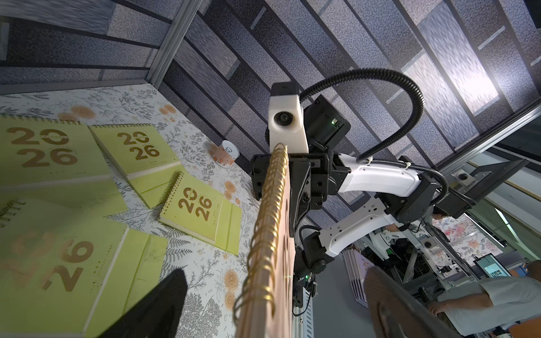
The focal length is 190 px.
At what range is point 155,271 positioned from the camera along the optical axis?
345 mm

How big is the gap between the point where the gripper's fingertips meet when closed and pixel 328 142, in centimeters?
23.3

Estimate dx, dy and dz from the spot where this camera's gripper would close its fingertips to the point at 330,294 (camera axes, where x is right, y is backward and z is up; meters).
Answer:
(0.200, -0.575, -0.369)

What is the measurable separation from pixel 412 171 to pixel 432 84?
0.424m

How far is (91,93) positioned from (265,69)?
504 mm

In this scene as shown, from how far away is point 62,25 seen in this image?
1.299 feet

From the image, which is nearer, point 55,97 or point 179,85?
point 55,97

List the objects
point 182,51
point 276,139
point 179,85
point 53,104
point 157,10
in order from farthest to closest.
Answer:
point 179,85
point 182,51
point 157,10
point 53,104
point 276,139

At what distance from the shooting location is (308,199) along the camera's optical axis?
22.7 cm

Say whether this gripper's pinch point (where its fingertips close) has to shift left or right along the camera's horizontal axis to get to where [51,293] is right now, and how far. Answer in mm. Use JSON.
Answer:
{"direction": "left", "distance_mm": 286}

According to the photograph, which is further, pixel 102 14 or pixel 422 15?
pixel 422 15

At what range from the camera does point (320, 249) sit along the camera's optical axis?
557 millimetres

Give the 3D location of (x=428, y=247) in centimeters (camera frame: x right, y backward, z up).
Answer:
(66.4, -81.1, -32.0)

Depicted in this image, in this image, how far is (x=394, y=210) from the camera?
45.4cm

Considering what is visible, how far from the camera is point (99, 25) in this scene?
45.7 centimetres

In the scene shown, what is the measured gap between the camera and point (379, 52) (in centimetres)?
61.9

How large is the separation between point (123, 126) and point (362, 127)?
0.756 meters

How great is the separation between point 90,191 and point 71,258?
4.56 inches

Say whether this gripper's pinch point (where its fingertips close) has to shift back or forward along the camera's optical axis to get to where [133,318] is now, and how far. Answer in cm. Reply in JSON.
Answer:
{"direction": "back", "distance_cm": 3.2}

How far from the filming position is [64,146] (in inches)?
13.91

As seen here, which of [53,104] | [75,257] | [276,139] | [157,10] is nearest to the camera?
[276,139]

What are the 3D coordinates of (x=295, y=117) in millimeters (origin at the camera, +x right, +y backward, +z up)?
(23, -195, 48)

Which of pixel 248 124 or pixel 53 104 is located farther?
pixel 248 124

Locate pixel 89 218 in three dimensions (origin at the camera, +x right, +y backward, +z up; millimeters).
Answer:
(-311, -320, -80)

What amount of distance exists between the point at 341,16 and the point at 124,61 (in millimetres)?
690

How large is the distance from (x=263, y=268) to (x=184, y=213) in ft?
1.431

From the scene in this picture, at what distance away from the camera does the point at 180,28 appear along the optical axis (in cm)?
65.6
